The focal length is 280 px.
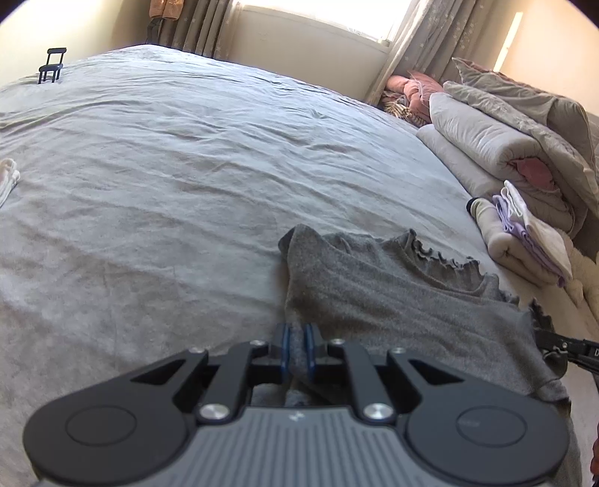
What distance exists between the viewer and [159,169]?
25.8 cm

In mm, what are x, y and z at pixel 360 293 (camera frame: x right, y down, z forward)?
(48, 22, 203)

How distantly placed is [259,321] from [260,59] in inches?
99.25

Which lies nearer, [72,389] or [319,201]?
[72,389]

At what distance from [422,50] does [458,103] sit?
147.0 cm

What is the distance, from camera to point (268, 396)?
13.3 centimetres

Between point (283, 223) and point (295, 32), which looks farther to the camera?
point (295, 32)

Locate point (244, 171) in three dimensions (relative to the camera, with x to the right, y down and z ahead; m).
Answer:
(-0.059, -0.106, 0.307)

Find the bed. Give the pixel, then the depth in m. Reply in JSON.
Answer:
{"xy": [150, 157], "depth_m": 0.269}

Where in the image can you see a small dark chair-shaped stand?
[52,66]

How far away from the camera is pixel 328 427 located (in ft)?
0.179

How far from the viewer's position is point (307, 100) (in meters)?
0.777

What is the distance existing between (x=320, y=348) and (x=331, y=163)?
0.364 meters

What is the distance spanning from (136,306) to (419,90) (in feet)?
6.529

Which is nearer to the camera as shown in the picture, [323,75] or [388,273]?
[388,273]

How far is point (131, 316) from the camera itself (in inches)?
5.62

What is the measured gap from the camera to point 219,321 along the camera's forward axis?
163mm

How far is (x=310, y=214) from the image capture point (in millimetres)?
285

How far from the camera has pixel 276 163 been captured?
353 millimetres
